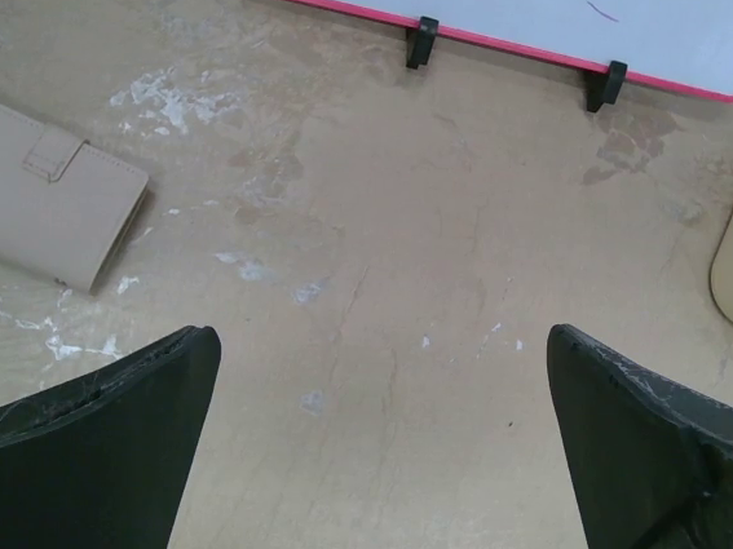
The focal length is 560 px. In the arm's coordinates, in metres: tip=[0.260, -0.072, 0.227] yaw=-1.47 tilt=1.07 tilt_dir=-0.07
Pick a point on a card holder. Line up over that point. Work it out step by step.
Card holder: at (21, 191)
Spot straight below the gripper: (293, 353)
Error right in the picture ≈ -0.153 m
Error up in the picture ≈ 0.084 m
Picture right, in the arm's axes = (cos(yaw), sin(yaw)) = (cos(-1.47), sin(-1.47)) = (0.101, -0.995)
Picture up, in the arm's axes = (-sin(yaw), cos(yaw)) = (0.995, 0.101)
Move = error right × picture right + error up × picture up = -0.153 × (0.101, -0.995) + 0.084 × (0.995, 0.101) = (0.068, 0.161) m
Goal = tip + move = (0.260, -0.072) + (0.068, 0.161) = (0.328, 0.089) m
Distance to move = √(0.068² + 0.161²) = 0.175 m
Lined up before moving (within 0.02 m)? 0.175 ≥ 0.02, so no
